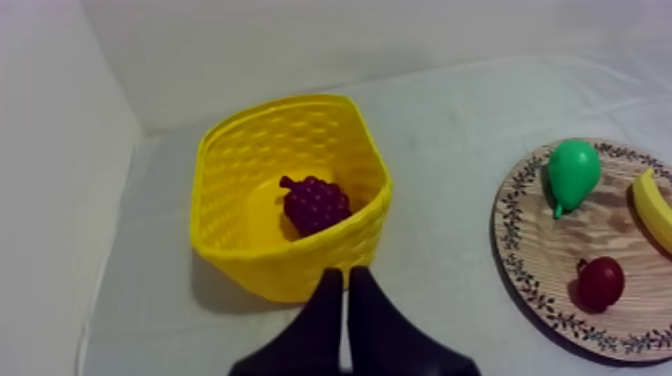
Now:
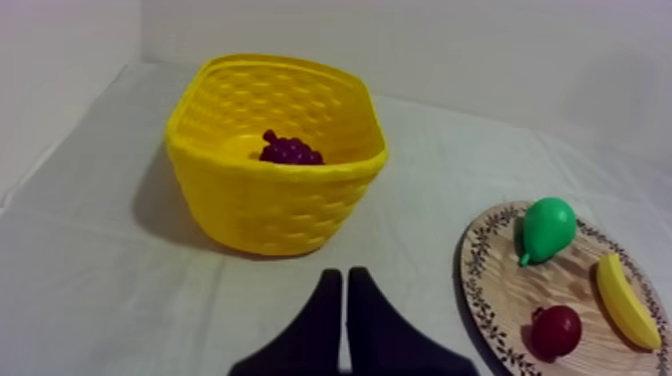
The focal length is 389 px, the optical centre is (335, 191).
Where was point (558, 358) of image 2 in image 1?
[609, 306]
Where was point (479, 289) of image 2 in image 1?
[519, 262]
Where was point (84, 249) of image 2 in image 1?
[168, 347]
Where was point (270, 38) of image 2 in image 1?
[252, 70]
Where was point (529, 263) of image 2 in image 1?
[563, 213]
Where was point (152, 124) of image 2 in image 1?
[179, 202]
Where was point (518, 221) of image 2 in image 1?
[543, 171]
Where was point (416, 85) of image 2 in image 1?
[406, 57]
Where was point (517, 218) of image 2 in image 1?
[542, 168]
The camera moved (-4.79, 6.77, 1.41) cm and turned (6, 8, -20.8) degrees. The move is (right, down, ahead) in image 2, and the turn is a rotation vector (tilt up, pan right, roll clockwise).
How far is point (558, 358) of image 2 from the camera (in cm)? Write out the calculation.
Match in image 1: (609, 306)
Lens distortion: too large to triangulate
Depth by eye ≈ 30.8 cm
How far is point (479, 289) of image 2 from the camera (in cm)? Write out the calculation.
Match in image 1: (519, 262)
Lens distortion: too large to triangulate
Depth by eye ≈ 36.1 cm
